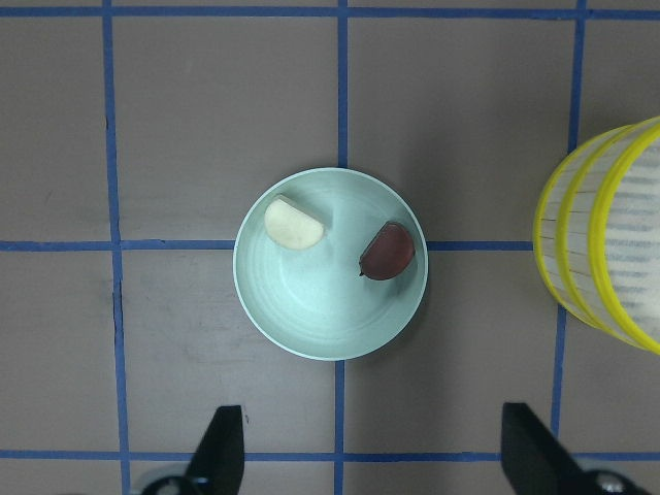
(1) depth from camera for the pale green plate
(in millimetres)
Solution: 517 millimetres
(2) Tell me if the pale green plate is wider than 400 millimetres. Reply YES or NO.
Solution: NO
